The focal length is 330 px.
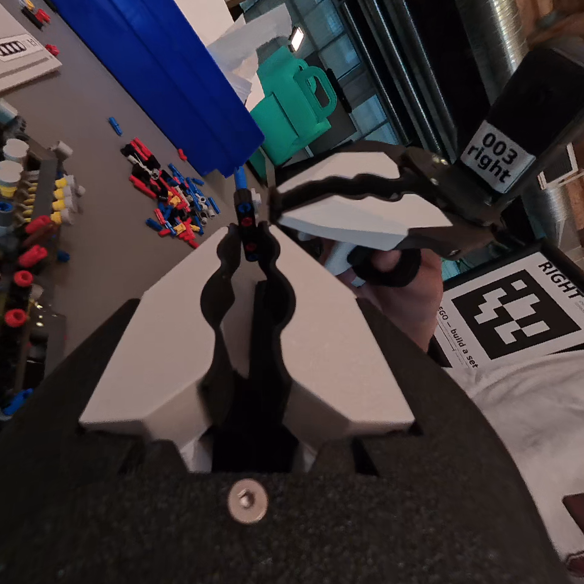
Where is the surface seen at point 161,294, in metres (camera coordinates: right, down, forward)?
(-0.039, 0.000, 0.094)

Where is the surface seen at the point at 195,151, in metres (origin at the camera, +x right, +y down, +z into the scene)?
(-0.129, -0.185, 0.410)

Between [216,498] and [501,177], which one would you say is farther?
[501,177]

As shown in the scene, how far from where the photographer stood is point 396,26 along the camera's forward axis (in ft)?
15.605

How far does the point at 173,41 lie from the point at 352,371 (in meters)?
0.397

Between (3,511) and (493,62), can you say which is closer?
(3,511)

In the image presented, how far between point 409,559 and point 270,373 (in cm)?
24.8

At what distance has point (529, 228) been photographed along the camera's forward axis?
17.686 feet

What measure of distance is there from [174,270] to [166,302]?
0.70 inches

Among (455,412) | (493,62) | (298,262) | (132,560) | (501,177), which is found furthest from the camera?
(493,62)

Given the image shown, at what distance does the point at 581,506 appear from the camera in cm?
27.0

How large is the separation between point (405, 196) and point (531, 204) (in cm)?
476.0

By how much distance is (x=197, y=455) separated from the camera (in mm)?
192

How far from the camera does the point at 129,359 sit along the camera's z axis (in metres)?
0.074

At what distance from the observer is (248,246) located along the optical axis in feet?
0.453

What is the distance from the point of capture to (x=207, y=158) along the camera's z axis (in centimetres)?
41.8

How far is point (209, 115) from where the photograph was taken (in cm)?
37.8

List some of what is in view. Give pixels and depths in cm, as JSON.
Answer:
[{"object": "blue pin", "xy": [239, 178], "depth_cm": 13.4}, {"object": "blue bin", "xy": [134, 22], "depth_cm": 30.4}, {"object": "small black beam", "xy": [249, 231], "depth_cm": 13.3}]
